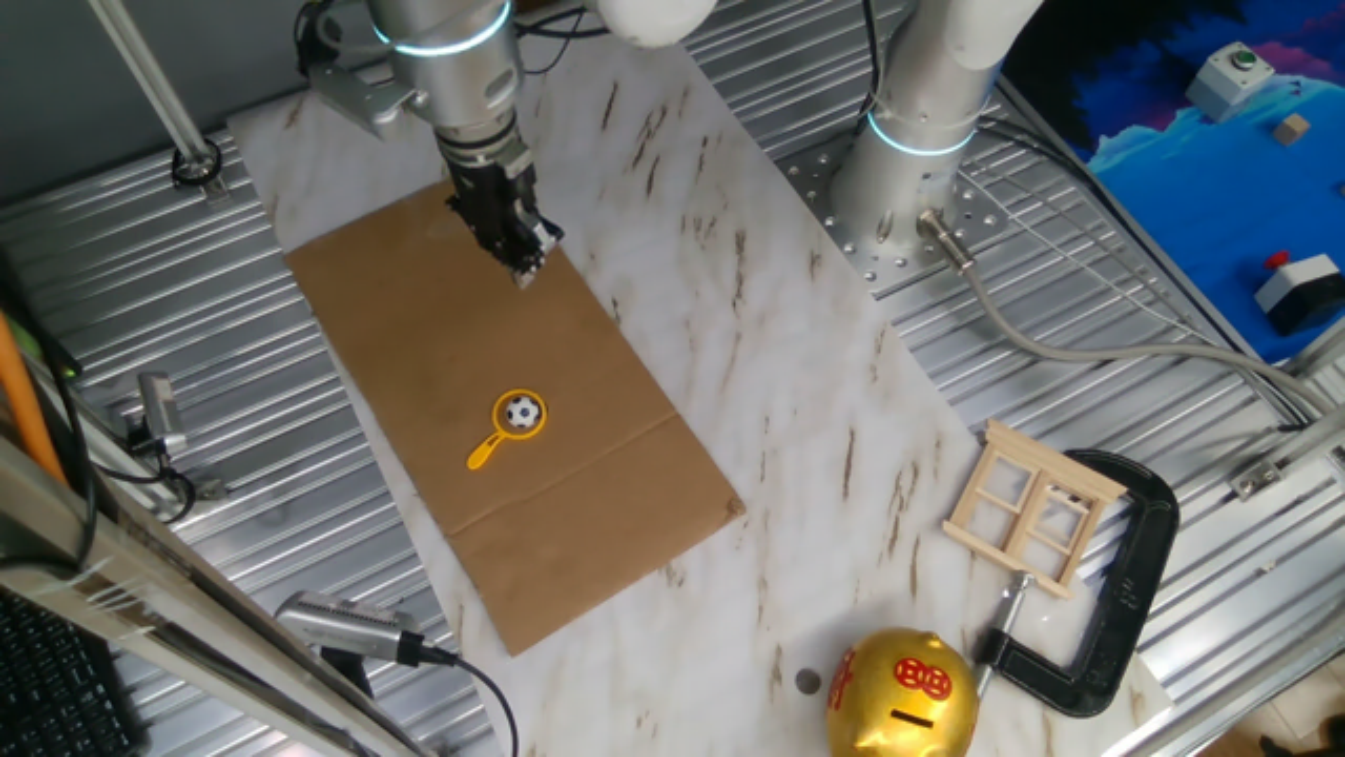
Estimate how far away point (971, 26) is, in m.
0.90
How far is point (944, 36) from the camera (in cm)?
93.4
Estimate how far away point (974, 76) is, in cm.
97.9
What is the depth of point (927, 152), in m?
1.07
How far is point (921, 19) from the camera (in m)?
0.95
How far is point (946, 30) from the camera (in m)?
0.93
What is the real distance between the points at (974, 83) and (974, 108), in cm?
4.5
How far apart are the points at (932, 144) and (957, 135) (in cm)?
2.8
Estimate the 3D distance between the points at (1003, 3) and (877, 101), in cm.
20.0
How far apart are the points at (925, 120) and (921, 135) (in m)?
0.02
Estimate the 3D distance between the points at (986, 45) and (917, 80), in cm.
8.0
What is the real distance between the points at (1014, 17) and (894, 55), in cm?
13.0
